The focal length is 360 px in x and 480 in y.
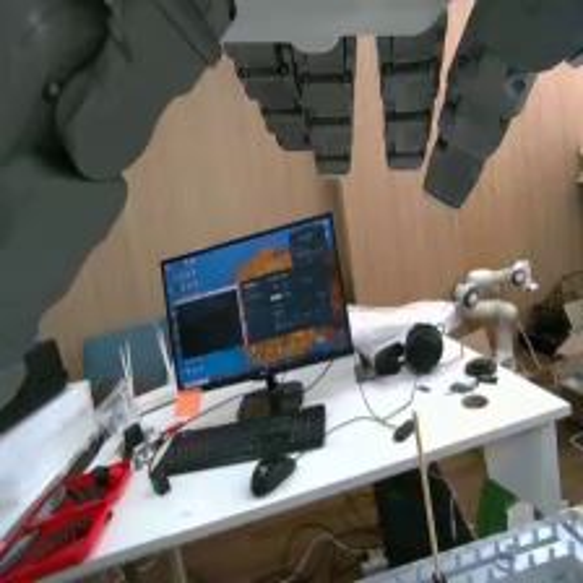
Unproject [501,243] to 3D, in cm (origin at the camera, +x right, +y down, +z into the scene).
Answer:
(164.8, -28.3, 283.9)

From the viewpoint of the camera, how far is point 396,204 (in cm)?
261.6

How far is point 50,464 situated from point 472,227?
2.85 meters

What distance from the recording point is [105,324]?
106.54 inches

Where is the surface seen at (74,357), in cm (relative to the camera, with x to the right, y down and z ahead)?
(-168.7, 38.9, 269.9)

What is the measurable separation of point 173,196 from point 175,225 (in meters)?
0.16

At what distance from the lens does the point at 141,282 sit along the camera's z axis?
8.893 feet

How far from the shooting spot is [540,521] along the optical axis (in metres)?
0.45

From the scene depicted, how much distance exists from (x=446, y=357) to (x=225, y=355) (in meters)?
0.68

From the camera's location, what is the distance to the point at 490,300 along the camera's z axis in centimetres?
264.1

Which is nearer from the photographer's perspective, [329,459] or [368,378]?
[329,459]

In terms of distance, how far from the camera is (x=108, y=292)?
2.69 metres

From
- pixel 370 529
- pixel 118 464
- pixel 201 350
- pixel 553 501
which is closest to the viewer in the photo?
pixel 553 501

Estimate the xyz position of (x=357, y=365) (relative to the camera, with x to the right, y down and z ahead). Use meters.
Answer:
(0.211, 0.192, 1.204)

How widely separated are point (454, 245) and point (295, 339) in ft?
6.77

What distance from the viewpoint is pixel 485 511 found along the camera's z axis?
4.200 ft

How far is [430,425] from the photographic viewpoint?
0.81 meters

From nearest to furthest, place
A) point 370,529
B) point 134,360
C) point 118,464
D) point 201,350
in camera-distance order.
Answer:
point 118,464 < point 201,350 < point 370,529 < point 134,360

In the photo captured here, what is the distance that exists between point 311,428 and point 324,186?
2.08 metres

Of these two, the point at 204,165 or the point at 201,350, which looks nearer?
the point at 201,350

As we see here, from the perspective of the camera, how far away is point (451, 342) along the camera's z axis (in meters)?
1.20

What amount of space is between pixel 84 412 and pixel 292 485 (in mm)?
901

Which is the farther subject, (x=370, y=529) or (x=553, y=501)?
(x=370, y=529)
